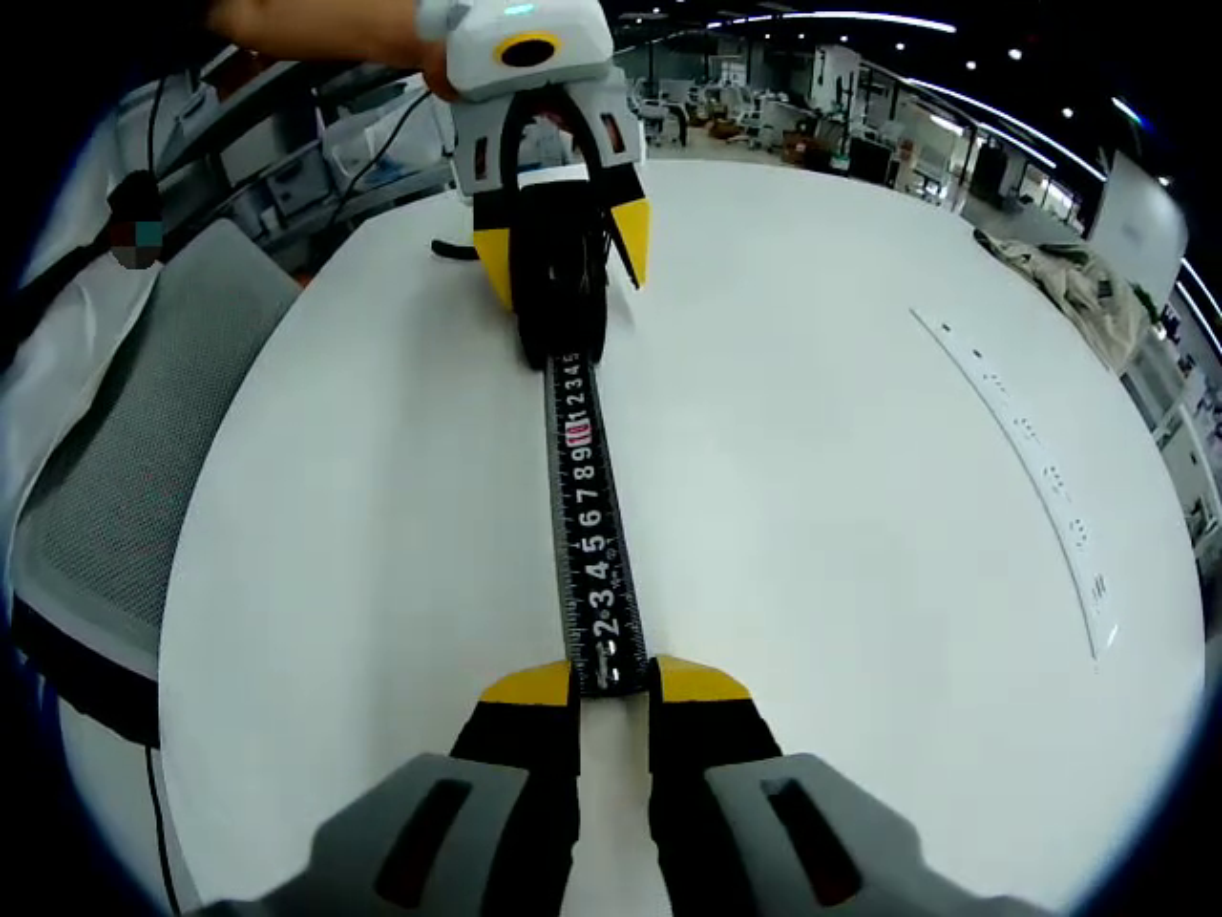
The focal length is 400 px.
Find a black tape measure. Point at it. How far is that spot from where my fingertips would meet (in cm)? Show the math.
Where the fingertips would meet: pixel (630, 657), depth ≈ 12.5 cm
Black tape measure: pixel (604, 639), depth ≈ 11.8 cm
Forward = object depth − fingertip depth = 11.8 − 12.5 = -0.7 cm
Right of the fingertips ≈ -0.8 cm
Down from the fingertips ≈ -1.0 cm
Total distance = √(forward² + right² + down²) = √((-0.7)² + (-0.8)² + (-1.0)²) = 1.5 cm
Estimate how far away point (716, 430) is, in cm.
18.0
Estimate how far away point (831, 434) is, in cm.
17.7
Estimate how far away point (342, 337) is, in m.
0.25
